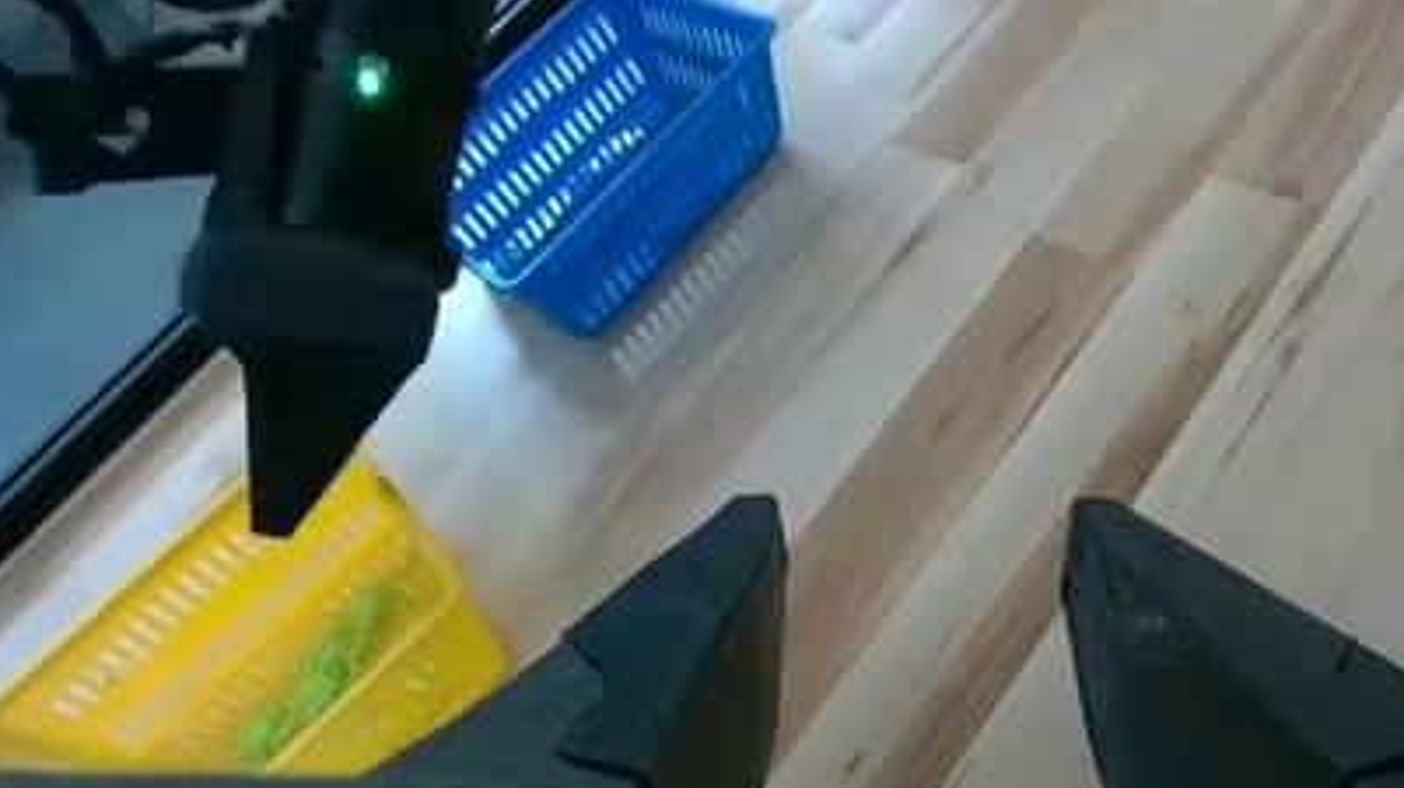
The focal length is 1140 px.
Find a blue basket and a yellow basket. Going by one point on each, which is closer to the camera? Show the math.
Blue basket: pixel (666, 68), depth ≈ 52.4 cm
Yellow basket: pixel (145, 695), depth ≈ 39.6 cm
Comparison: 39.6 < 52.4
Answer: yellow basket
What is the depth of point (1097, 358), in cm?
38.1
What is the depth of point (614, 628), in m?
0.075
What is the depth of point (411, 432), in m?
0.463
